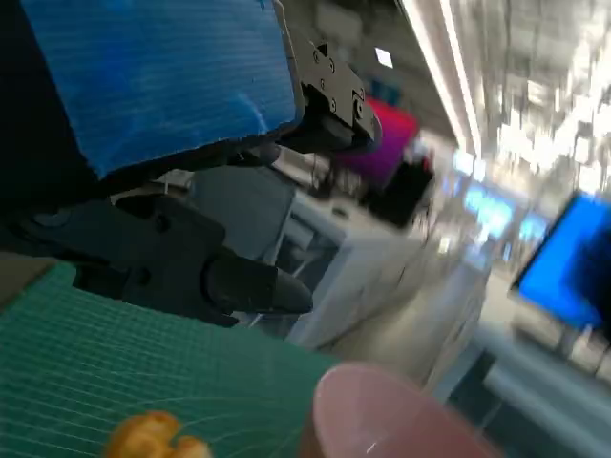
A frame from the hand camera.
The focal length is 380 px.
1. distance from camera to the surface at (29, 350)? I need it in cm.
29.1 cm.
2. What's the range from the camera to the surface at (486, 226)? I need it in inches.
149.9 in.
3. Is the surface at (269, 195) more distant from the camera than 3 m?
No.
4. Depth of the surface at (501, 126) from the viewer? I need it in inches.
167.9 in.
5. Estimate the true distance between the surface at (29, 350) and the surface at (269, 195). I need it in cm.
87.4 cm.
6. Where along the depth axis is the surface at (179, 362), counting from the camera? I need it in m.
0.372 m.
